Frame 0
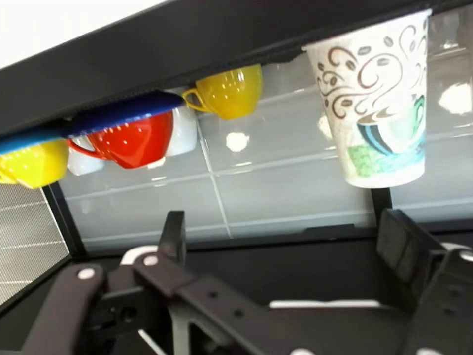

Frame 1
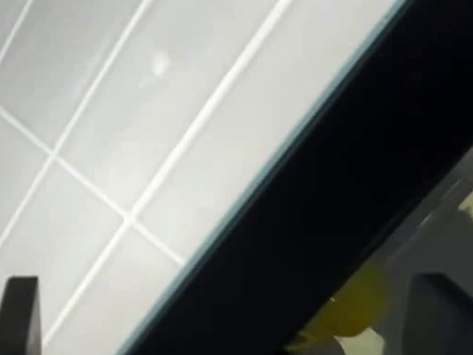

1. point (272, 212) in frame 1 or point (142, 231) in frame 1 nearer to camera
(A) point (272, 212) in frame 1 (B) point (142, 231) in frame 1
(A) point (272, 212) in frame 1
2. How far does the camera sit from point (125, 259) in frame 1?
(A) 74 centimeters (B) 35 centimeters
(A) 74 centimeters
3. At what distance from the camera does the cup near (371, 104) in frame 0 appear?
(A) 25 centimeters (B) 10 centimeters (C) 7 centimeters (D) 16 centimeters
(A) 25 centimeters
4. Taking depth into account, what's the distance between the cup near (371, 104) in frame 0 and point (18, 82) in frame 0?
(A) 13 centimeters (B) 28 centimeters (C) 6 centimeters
(B) 28 centimeters
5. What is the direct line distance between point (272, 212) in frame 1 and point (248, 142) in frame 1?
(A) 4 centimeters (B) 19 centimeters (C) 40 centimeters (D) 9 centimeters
(C) 40 centimeters
